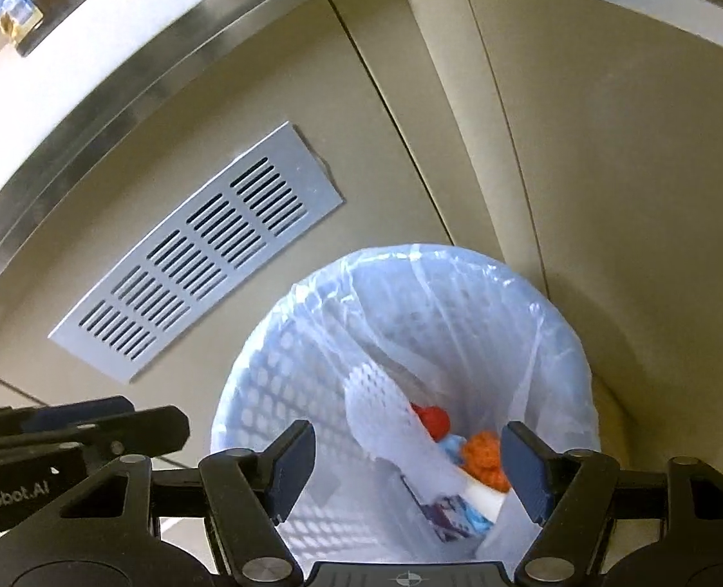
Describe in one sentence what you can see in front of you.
A round perforated bin with a translucent plastic liner holds a few items, including a white mesh-like piece and red and orange objects, and stands beside beige panels with a slotted metal vent, with black gripper fingers in the foreground.
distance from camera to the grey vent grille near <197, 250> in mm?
Roughly 316 mm.
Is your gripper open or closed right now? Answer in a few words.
It is open.
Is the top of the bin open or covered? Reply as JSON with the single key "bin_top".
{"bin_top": "open"}
